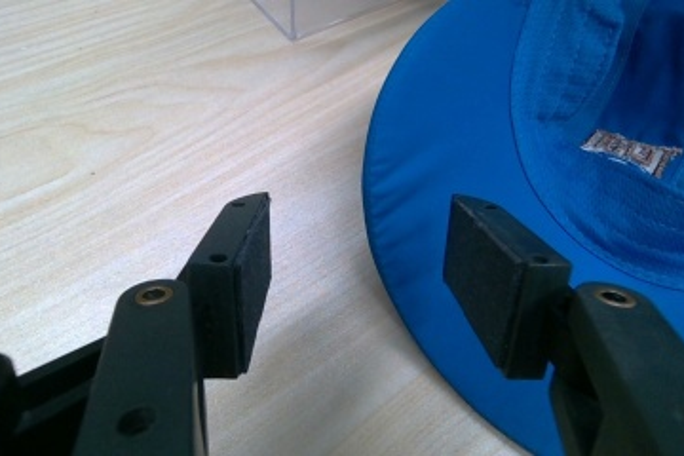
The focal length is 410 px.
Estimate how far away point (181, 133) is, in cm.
15.9
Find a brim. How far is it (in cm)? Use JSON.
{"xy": [439, 145], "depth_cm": 11.8}
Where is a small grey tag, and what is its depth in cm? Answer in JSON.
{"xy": [650, 156], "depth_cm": 15.1}
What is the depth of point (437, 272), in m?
0.11
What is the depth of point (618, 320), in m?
0.06
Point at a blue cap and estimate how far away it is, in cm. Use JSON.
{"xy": [555, 111], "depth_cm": 15.0}
